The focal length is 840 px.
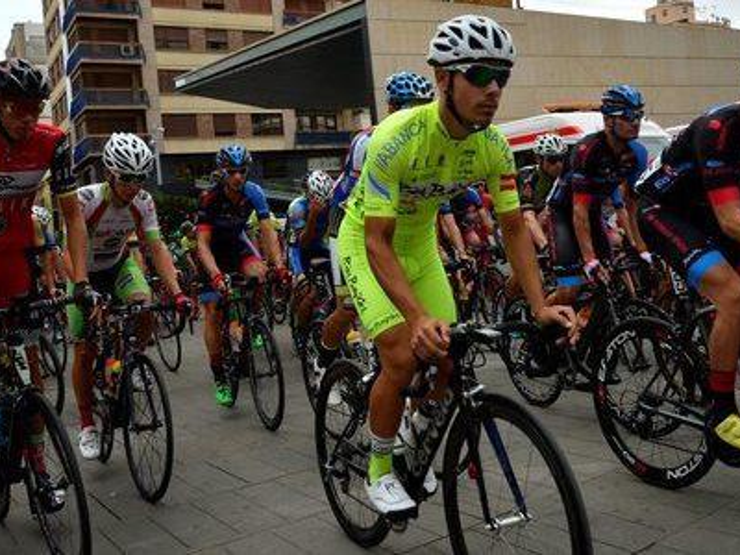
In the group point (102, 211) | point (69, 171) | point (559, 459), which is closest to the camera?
point (559, 459)

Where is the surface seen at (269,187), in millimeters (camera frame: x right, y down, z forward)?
(-6116, -5474, 51873)

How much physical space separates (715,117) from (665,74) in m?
31.8

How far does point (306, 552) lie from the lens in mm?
3813

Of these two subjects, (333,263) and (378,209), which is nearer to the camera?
(378,209)

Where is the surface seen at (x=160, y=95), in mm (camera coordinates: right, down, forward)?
(-14424, -12566, 59108)

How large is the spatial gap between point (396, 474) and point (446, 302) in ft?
2.64

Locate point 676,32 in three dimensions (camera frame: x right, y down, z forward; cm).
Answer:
(1249, -1001, 3364)

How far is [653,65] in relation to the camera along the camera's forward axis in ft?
109

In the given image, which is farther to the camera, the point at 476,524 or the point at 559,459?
the point at 476,524

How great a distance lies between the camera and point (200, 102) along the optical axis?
194 ft

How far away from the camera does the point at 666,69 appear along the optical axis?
3324cm

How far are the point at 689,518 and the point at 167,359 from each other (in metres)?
7.95

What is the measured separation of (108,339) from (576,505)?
3.77 meters

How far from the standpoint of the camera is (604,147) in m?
6.19

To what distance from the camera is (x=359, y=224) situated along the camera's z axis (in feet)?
12.1

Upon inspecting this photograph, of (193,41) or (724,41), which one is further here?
(193,41)

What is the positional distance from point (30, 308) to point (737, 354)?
11.2ft

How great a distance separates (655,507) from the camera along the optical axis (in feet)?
12.8

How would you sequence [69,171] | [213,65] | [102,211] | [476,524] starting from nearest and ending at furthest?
[476,524] → [69,171] → [102,211] → [213,65]

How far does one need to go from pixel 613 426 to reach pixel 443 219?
4536 mm

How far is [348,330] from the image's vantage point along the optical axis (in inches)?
246

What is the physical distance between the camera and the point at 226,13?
60.0 m
